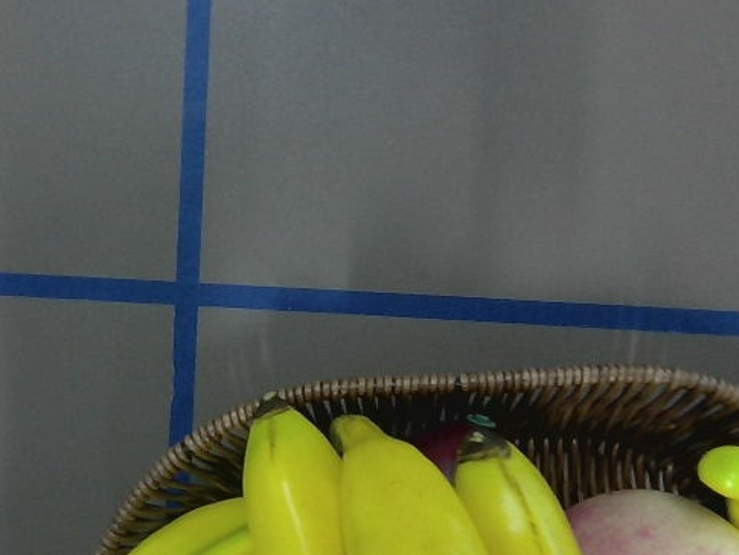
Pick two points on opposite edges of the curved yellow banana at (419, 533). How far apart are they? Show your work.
Physical size ~ 3.3 cm
Edges: (346, 548), (471, 524)
Size in the image = sqrt((471 - 346)**2 + (548 - 524)**2) = 127 px
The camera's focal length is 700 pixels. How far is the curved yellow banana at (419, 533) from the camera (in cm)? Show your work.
Distance = focal length * physical size / size in the image = 700 * 3.3 / 127 = 18.2 cm
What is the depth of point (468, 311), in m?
0.29
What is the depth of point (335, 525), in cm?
19.2
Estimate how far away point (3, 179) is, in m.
0.30
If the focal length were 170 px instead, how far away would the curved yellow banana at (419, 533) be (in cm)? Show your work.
Distance = focal length * physical size / size in the image = 170 * 3.3 / 127 = 4.4 cm
